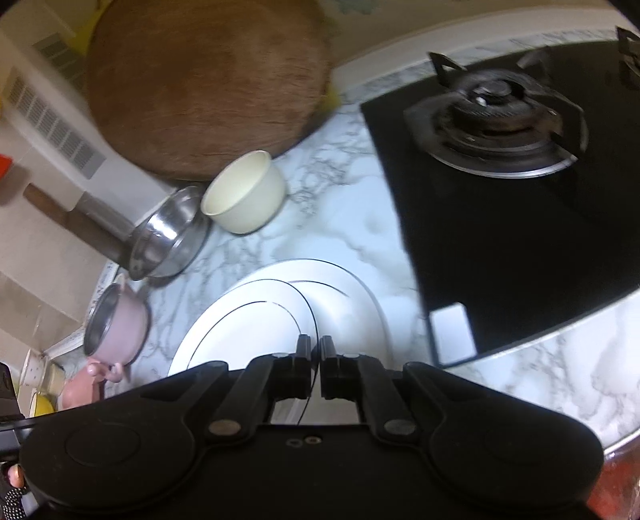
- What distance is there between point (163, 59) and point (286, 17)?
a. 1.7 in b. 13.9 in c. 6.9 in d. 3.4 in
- c. 6.9 in
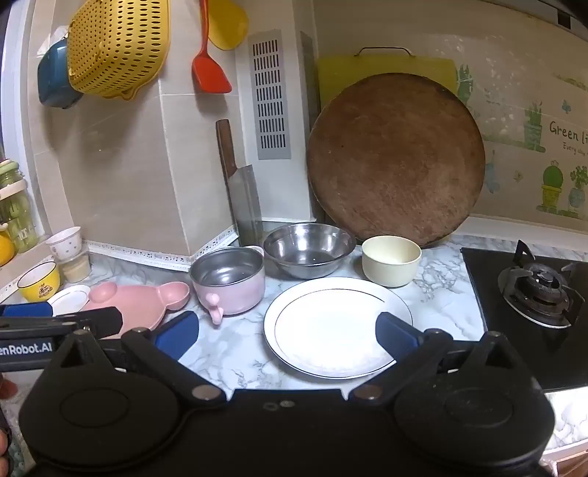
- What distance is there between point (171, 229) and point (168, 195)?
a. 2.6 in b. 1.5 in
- a. 2.6 in
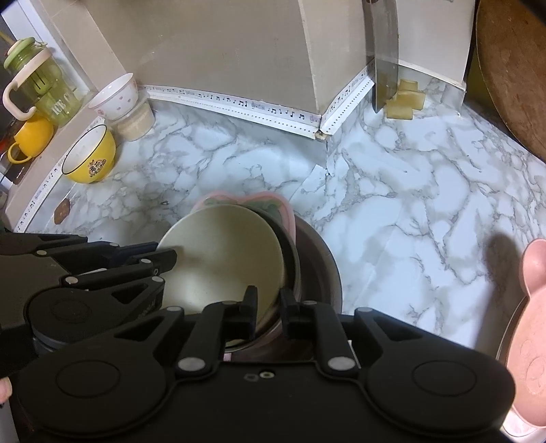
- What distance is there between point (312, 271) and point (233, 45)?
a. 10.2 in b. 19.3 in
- a. 10.2 in
